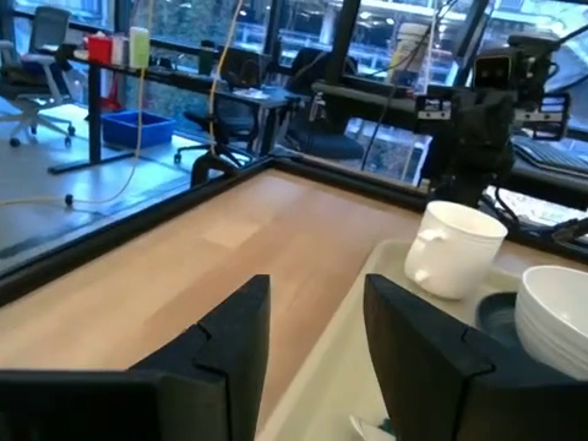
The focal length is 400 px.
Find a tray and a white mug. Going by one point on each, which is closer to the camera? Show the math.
Tray: pixel (331, 393), depth ≈ 29.6 cm
White mug: pixel (456, 244), depth ≈ 41.3 cm
Comparison: 29.6 < 41.3
Closer to the camera: tray
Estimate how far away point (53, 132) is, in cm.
334.3
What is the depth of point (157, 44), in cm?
248.2
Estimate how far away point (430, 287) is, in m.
0.445
